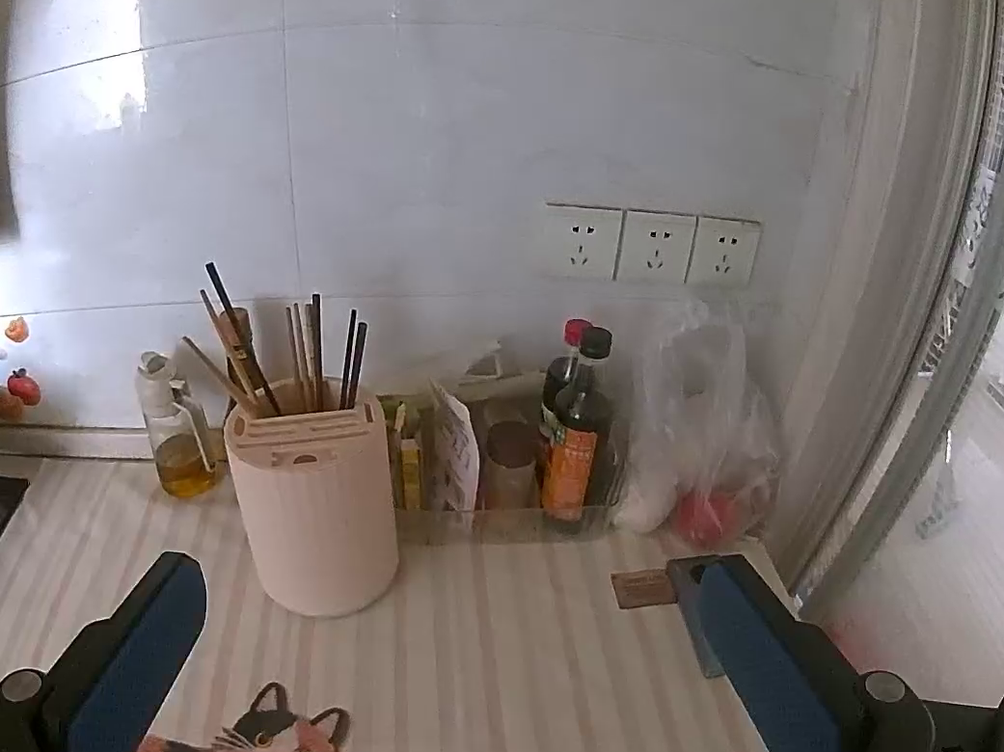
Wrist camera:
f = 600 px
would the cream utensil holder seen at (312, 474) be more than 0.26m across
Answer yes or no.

No

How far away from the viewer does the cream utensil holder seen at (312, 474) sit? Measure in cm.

The camera is separated from the cream utensil holder seen at (312, 474) by 43.8cm.

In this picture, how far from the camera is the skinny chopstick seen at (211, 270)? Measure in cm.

Seen from the camera, the skinny chopstick seen at (211, 270) lies at a depth of 56.2cm.

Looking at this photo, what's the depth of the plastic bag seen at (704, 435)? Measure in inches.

Along the camera's viewing axis, the plastic bag seen at (704, 435) is 21.7in out.

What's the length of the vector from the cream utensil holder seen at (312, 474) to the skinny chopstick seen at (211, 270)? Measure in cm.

distance from the cream utensil holder seen at (312, 474) to the skinny chopstick seen at (211, 270) is roughly 26.3cm

